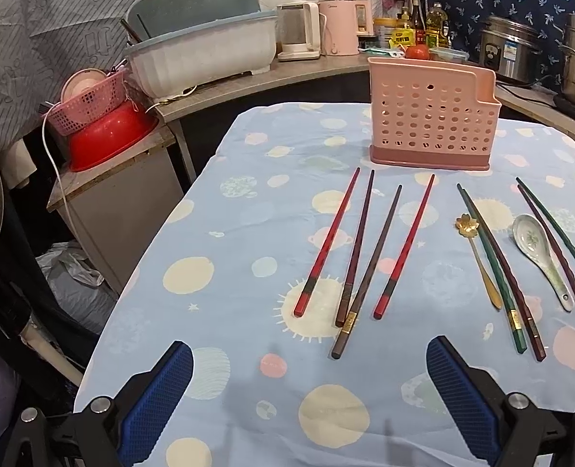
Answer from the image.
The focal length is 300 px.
Of the two, the white ceramic spoon @ <541, 253> and the red bowl @ <110, 134>, the farther is the red bowl.
The gold flower spoon @ <480, 260> has a depth from the camera of 25 centimetres.
The depth of pixel <315, 460> is 15 centimetres.
Of the pink perforated utensil holder @ <433, 122> and pixel <496, 322>, the shallower in depth is pixel <496, 322>.
Of the dish rack @ <201, 49> and pixel <137, 340>, the camera is closer to pixel <137, 340>.
Looking through the camera, pixel <294, 18> is about 83 centimetres away.
From the lens, pixel <478, 381> is about 7 centimetres away.
